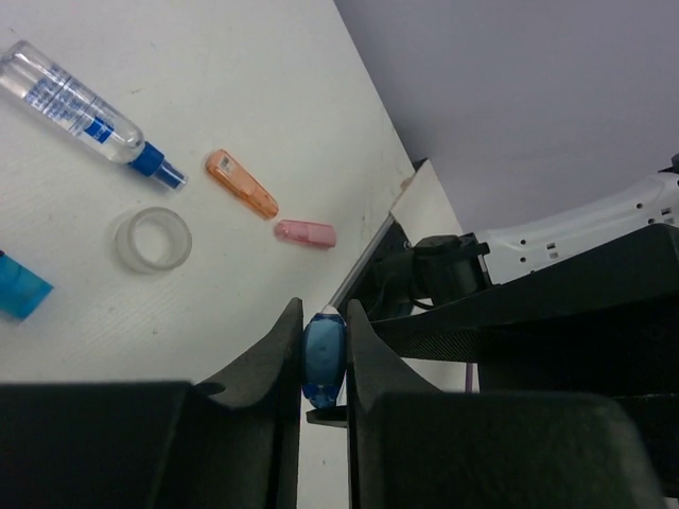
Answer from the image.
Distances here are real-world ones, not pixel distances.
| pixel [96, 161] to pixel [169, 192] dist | 0.058 m. |
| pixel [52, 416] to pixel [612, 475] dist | 0.046 m. |
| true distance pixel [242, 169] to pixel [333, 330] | 0.300 m. |
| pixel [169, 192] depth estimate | 0.342 m. |
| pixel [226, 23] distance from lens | 0.430 m. |
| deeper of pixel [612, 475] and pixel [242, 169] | Pixel [242, 169]. |
